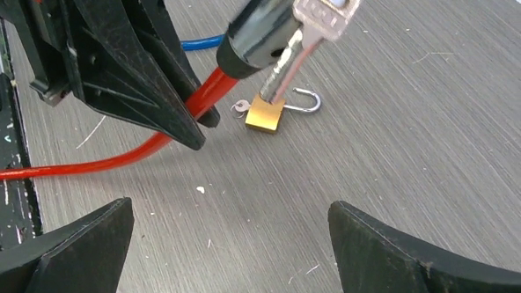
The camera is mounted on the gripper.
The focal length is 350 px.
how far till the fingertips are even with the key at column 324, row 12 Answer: Around 1.6 cm to go.
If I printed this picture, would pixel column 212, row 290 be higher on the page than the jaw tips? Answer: No.
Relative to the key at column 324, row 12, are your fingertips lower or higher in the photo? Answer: The fingertips are lower in the photo.
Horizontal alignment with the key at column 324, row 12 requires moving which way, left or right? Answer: Right, judging by the image.
